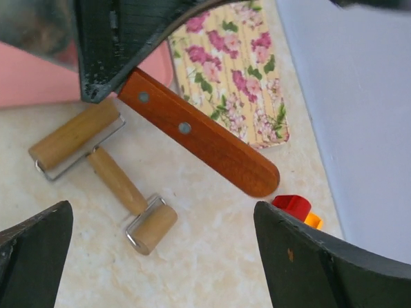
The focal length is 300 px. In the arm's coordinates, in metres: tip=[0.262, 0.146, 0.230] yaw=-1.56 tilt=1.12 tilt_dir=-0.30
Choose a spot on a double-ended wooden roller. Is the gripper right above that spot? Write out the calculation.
Double-ended wooden roller: pixel (100, 165)
Going straight down, the gripper lands at: (62, 212)
Error right in the picture ≈ 0.033 m
Error up in the picture ≈ 0.052 m
Picture right, in the arm's axes = (cos(yaw), sin(yaw)) = (cos(-1.56), sin(-1.56)) = (0.011, -1.000)
Picture up, in the arm's axes = (-sin(yaw), cos(yaw)) = (1.000, 0.011)
Move = error right × picture right + error up × picture up = 0.033 × (0.011, -1.000) + 0.052 × (1.000, 0.011) = (0.052, -0.032) m
Target = tip + move = (0.262, 0.146) + (0.052, -0.032) = (0.314, 0.114) m
Distance to move = √(0.052² + (-0.032)²) = 0.061 m
Lined up (within 0.02 m)? 0.061 ≥ 0.02, so no
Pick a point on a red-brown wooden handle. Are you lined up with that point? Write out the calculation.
Red-brown wooden handle: pixel (197, 138)
Going straight down, the gripper lands at: (62, 212)
Error right in the picture ≈ 0.031 m
Error up in the picture ≈ 0.044 m
Picture right, in the arm's axes = (cos(yaw), sin(yaw)) = (cos(-1.56), sin(-1.56)) = (0.011, -1.000)
Picture up, in the arm's axes = (-sin(yaw), cos(yaw)) = (1.000, 0.011)
Move = error right × picture right + error up × picture up = 0.031 × (0.011, -1.000) + 0.044 × (1.000, 0.011) = (0.044, -0.031) m
Target = tip + move = (0.262, 0.146) + (0.044, -0.031) = (0.306, 0.115) m
Distance to move = √(0.044² + (-0.031)²) = 0.054 m
Lined up (within 0.02 m)? 0.054 ≥ 0.02, so no
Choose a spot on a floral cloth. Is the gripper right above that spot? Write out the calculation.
Floral cloth: pixel (231, 69)
Going straight down, the gripper lands at: (62, 212)
Error right in the picture ≈ 0.246 m
Error up in the picture ≈ 0.230 m
Picture right, in the arm's axes = (cos(yaw), sin(yaw)) = (cos(-1.56), sin(-1.56)) = (0.011, -1.000)
Picture up, in the arm's axes = (-sin(yaw), cos(yaw)) = (1.000, 0.011)
Move = error right × picture right + error up × picture up = 0.246 × (0.011, -1.000) + 0.230 × (1.000, 0.011) = (0.233, -0.243) m
Target = tip + move = (0.262, 0.146) + (0.233, -0.243) = (0.495, -0.097) m
Distance to move = √(0.233² + (-0.243)²) = 0.337 m
Lined up (within 0.02 m)? 0.337 ≥ 0.02, so no
